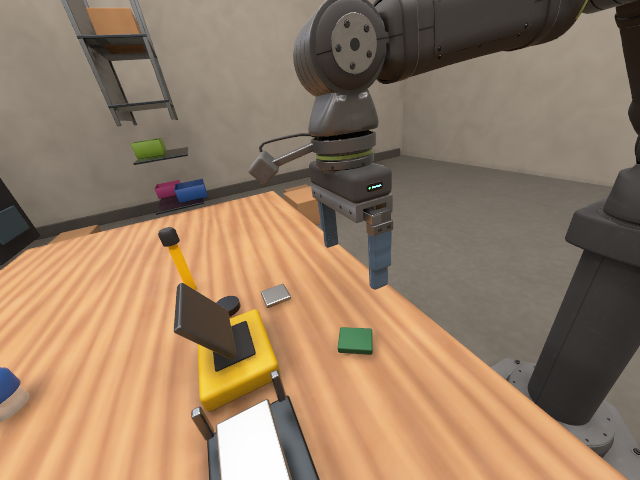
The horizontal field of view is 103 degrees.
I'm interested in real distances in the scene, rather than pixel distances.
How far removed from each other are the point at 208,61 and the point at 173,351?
430.4cm

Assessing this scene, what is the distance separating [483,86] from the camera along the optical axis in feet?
12.05

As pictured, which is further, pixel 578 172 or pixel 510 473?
pixel 578 172

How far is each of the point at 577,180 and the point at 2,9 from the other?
6616 millimetres

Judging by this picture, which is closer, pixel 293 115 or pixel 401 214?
pixel 401 214

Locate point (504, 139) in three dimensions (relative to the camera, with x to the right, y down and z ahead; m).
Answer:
(2.608, -1.420, 3.626)

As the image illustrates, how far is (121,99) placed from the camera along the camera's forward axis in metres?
2.81

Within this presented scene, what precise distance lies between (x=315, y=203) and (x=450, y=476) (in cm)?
252.1

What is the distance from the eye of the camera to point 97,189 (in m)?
3.59

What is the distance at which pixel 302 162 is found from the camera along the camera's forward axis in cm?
468.4

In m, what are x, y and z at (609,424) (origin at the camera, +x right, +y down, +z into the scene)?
(0.934, 0.595, 0.828)

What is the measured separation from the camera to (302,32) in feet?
0.75

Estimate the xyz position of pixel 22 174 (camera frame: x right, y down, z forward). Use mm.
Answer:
(-3730, -821, 3217)

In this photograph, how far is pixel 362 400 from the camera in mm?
344

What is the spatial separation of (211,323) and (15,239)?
3.00 m

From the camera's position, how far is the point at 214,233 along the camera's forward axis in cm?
90.7

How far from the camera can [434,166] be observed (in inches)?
173.10

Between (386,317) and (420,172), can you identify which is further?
(420,172)

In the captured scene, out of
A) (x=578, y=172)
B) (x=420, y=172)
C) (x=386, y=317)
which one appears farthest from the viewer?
(x=420, y=172)

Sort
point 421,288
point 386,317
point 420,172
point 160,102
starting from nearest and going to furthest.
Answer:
1. point 386,317
2. point 421,288
3. point 160,102
4. point 420,172

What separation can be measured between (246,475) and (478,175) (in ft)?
14.18

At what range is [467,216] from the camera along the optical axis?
257.2cm

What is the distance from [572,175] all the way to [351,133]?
4.16 meters
